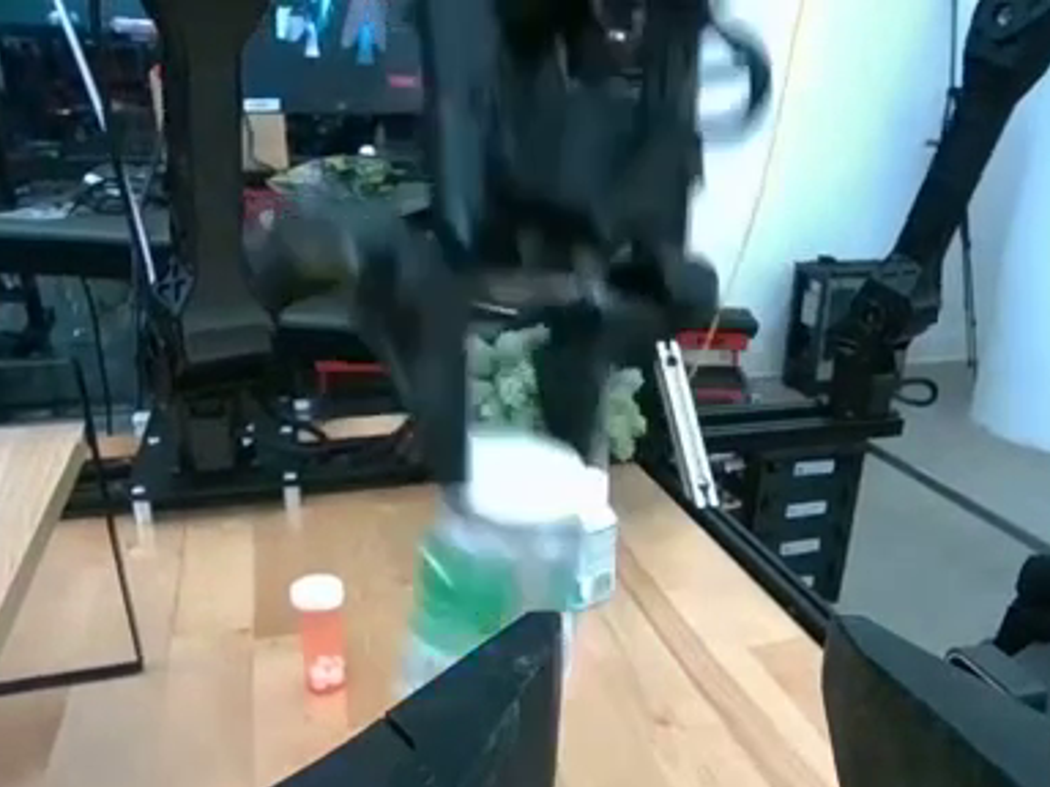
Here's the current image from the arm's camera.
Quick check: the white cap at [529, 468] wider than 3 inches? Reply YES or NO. NO.
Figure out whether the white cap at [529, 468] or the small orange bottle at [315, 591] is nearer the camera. The white cap.
